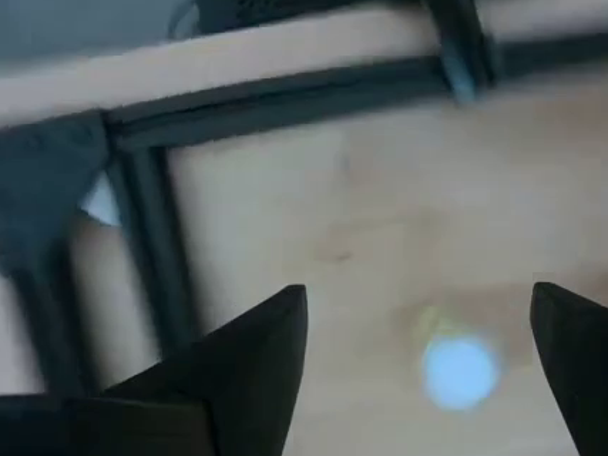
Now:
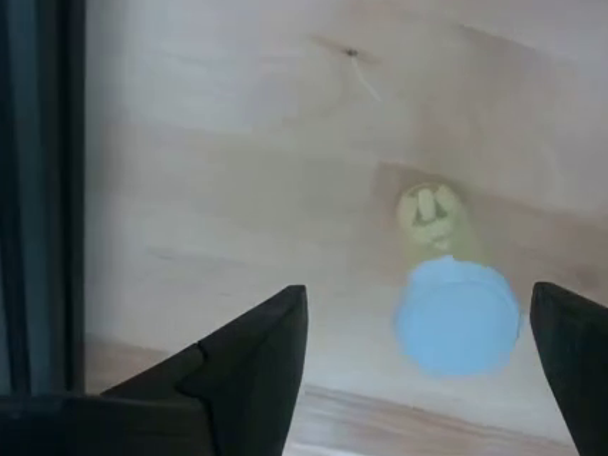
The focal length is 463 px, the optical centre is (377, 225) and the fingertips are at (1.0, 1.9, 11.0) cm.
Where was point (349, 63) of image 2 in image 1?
[344, 262]
